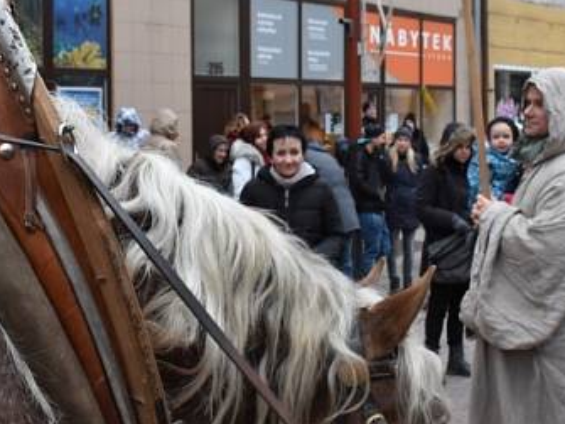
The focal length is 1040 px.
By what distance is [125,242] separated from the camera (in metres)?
1.79

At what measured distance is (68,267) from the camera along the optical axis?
1.61 meters

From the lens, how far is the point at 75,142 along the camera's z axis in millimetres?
1765

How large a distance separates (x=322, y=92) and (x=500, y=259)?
34.4ft

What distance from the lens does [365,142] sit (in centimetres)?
1019

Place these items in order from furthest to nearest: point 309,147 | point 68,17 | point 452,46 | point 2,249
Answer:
point 452,46
point 68,17
point 309,147
point 2,249

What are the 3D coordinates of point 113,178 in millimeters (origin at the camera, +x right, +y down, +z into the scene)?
(-298, -60, 1829)

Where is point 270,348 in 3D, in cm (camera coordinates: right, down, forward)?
(-2, 24, 187)

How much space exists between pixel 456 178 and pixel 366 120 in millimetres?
5318

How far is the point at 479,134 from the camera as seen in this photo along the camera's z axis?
417 cm

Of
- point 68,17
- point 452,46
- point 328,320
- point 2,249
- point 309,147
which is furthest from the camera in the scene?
point 452,46

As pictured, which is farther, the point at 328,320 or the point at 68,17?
the point at 68,17

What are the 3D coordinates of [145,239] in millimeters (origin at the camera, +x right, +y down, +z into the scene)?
(-223, 44, 1693)

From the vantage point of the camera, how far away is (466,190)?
24.4 ft

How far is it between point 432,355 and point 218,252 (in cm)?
53

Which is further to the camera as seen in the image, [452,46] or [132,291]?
[452,46]

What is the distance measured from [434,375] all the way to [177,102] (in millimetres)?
9790

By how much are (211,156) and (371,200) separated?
156 centimetres

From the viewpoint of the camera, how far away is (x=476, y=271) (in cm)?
395

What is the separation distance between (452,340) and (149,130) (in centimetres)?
433

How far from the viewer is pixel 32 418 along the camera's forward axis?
63.0 inches

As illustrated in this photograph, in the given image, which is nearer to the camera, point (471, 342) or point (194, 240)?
point (194, 240)

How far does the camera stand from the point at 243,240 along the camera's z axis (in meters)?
1.85
